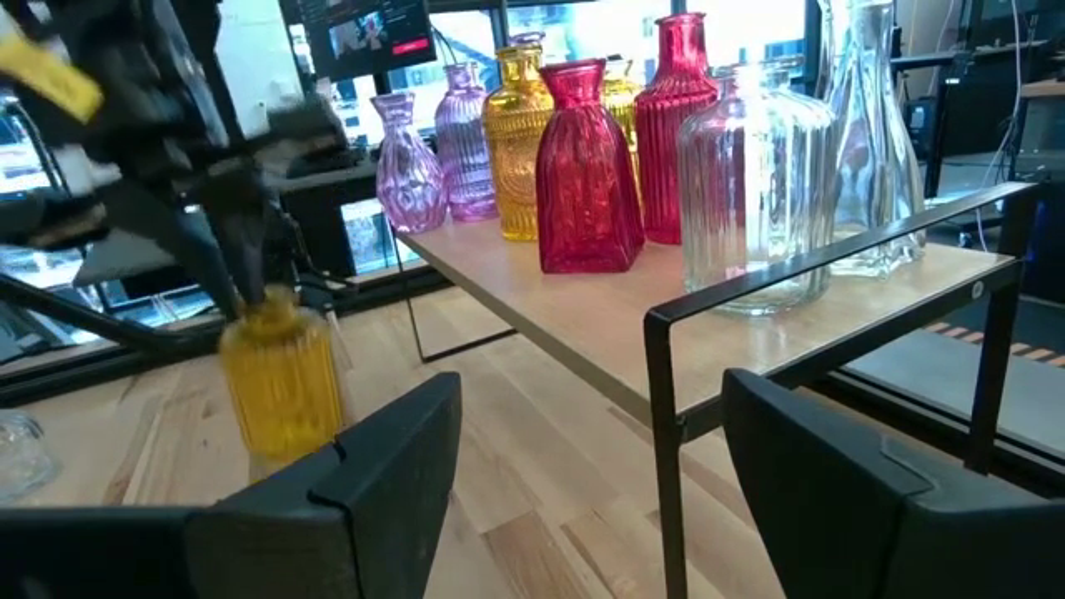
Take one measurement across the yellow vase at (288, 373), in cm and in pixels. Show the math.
True size ~ 5.8 cm
Edges: (229, 387), (332, 363)
Size in the image = sqrt((332 - 229)**2 + (387 - 363)**2) = 106 px
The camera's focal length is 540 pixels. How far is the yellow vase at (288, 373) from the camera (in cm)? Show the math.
Depth = focal length * true size / size in the image = 540 * 5.8 / 106 = 29.5 cm
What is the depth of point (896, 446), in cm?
7.2
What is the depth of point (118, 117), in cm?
25.0
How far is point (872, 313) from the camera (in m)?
0.208
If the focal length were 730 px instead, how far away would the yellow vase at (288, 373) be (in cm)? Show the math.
Depth = focal length * true size / size in the image = 730 * 5.8 / 106 = 39.9 cm
